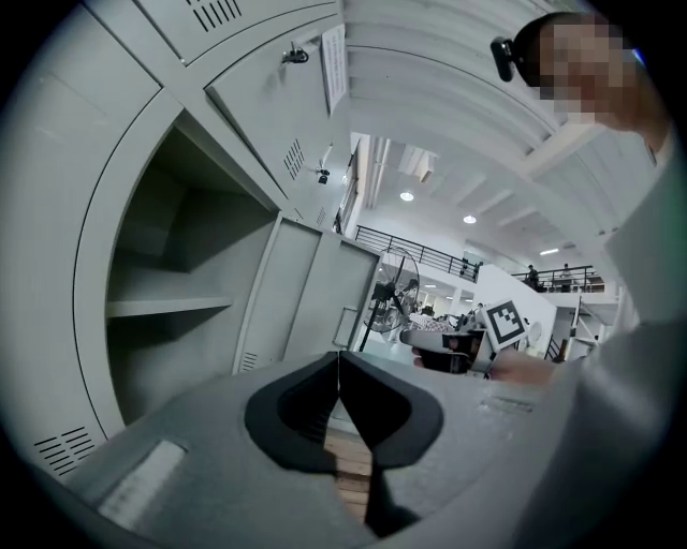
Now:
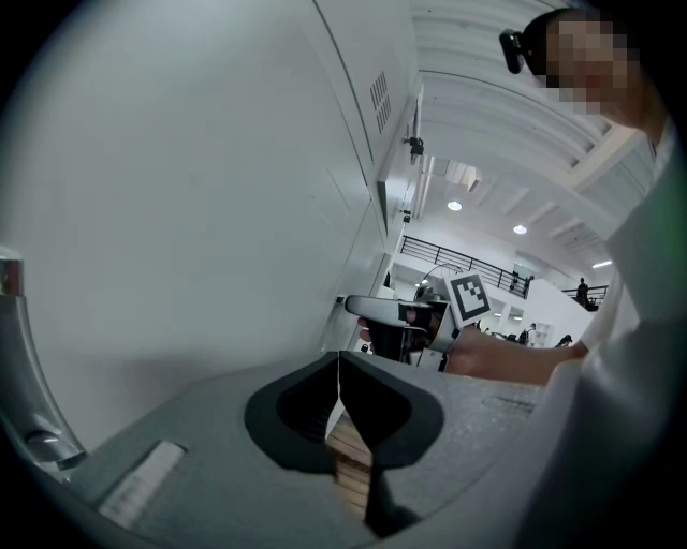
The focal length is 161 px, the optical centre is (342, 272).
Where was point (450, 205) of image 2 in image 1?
[402, 195]
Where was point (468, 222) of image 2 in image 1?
[420, 212]
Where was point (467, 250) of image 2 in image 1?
[419, 238]
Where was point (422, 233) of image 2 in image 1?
[375, 222]
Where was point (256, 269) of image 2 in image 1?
out of view
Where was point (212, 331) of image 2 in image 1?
out of view
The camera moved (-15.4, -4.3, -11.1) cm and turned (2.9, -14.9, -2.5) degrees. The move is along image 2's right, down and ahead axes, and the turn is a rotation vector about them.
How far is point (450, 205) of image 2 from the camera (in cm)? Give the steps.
Match in image 1: (402, 195)
Lens distortion: too large to triangulate
Depth by eye ≈ 455.0 cm
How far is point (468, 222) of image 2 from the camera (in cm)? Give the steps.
Match in image 1: (420, 212)
Lens distortion: too large to triangulate
Depth by eye ≈ 477.9 cm
